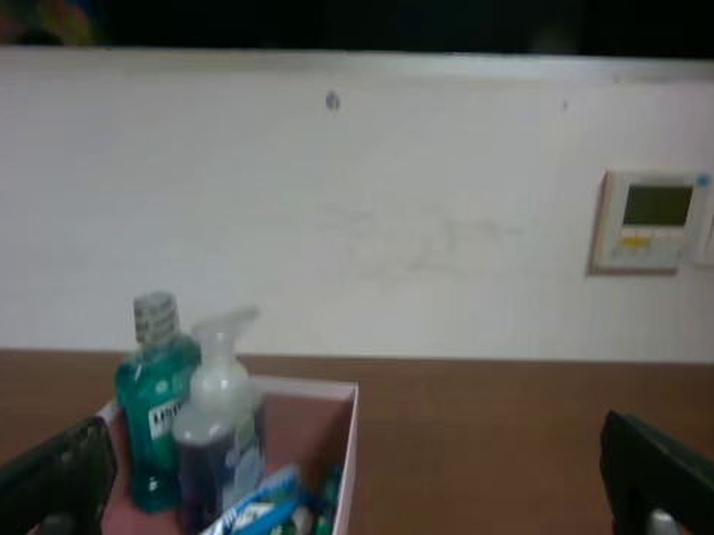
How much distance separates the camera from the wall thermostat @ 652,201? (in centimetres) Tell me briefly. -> Measured from the camera, the wall thermostat @ 652,201 is 59.4 centimetres away.
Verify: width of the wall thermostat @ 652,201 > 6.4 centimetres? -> yes
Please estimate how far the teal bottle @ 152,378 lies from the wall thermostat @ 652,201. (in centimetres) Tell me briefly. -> From the teal bottle @ 152,378 to the wall thermostat @ 652,201 it is 59.8 centimetres.
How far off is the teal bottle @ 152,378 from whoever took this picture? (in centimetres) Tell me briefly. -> The teal bottle @ 152,378 is at a depth of 36.4 centimetres.
